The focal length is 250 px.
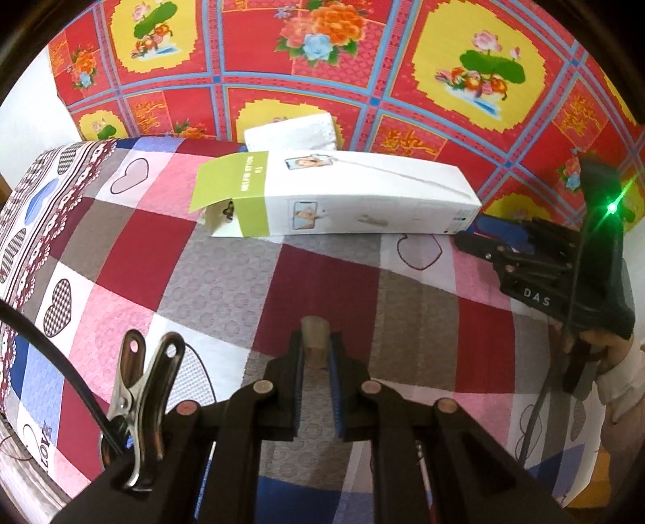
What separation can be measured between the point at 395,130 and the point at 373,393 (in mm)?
212

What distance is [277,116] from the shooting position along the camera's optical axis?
200mm

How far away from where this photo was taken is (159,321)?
0.144 metres

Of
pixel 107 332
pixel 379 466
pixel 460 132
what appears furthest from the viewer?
pixel 460 132

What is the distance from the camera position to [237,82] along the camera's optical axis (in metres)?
0.169

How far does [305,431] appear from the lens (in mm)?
126

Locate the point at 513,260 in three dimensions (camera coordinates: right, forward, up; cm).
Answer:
(14.2, 13.2, 1.1)

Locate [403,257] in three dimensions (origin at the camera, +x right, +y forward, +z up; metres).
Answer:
(0.073, 0.187, 0.014)

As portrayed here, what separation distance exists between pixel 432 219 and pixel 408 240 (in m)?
0.029

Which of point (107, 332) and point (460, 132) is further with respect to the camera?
point (460, 132)

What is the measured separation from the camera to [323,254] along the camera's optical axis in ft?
0.590

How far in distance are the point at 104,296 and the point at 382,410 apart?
20.3 centimetres

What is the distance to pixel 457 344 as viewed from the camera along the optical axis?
0.160 metres

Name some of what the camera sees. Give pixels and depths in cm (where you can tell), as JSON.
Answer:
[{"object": "white tissue pack", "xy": [292, 133], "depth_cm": 18.6}, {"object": "heart-patterned quilt", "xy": [226, 282], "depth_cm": 16.2}, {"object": "metal clip", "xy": [141, 387], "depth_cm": 5.2}, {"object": "white cuff", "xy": [623, 384]}, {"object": "small tan stub", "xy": [315, 327], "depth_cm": 12.2}]

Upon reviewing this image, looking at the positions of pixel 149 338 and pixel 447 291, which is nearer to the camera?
pixel 149 338

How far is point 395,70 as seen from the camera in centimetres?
13.6

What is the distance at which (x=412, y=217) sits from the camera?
170 mm

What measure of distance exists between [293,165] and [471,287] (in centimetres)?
17.7
